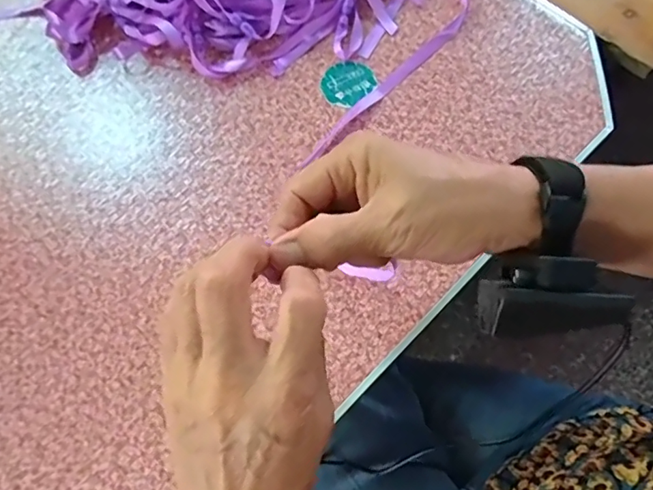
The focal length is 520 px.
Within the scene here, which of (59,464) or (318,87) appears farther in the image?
(318,87)

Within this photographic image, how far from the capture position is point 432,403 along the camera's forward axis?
20.82 inches

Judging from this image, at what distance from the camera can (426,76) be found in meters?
0.430

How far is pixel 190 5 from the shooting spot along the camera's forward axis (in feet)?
1.453

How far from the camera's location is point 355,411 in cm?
48.5

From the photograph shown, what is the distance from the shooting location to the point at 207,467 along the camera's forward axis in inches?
8.85

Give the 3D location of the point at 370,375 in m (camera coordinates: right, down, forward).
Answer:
(0.030, 0.088, 0.349)

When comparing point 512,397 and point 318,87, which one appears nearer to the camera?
point 318,87

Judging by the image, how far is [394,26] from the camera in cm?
44.9

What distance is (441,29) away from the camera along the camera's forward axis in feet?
1.465

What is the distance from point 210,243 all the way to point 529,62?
0.300 meters

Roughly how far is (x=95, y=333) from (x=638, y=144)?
1483mm

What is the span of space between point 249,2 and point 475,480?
0.474 m

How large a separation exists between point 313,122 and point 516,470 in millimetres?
322

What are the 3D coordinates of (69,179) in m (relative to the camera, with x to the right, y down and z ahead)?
(-0.204, -0.052, 0.420)

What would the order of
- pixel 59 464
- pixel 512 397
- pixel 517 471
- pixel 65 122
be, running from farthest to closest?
pixel 512 397 > pixel 65 122 > pixel 517 471 > pixel 59 464

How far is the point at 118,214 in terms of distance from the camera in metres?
0.405

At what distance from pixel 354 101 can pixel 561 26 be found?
19.1cm

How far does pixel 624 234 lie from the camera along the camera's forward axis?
0.904ft

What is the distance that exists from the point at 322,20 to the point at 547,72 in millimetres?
195

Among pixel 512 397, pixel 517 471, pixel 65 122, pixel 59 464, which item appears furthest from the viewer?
pixel 512 397

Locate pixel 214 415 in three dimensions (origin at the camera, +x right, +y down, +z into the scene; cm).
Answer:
(-4.6, 7.0, 21.6)

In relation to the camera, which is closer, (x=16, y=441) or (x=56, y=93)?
(x=16, y=441)
